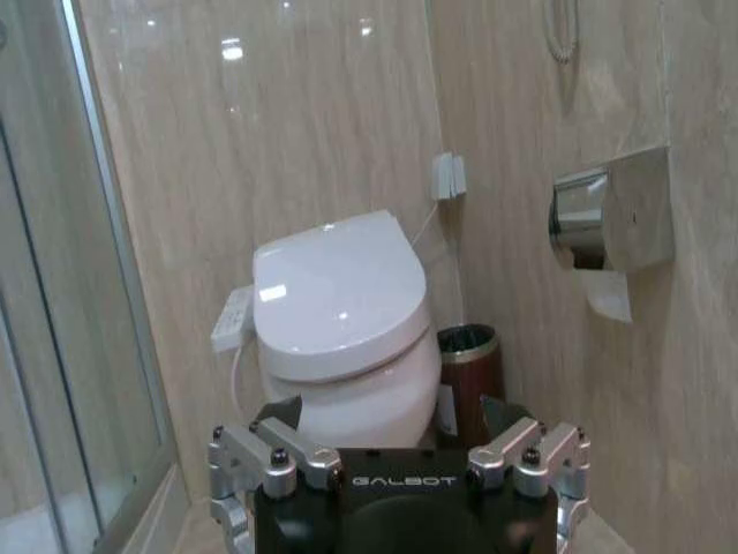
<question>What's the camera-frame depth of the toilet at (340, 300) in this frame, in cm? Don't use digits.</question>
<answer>Seventy-one centimetres</answer>
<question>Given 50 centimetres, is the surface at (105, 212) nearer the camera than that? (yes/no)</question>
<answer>No</answer>
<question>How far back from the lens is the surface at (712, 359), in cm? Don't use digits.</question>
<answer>Fifty-three centimetres</answer>
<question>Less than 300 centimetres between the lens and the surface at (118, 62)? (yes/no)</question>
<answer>Yes</answer>
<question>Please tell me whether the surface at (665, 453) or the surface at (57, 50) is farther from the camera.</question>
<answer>The surface at (57, 50)</answer>
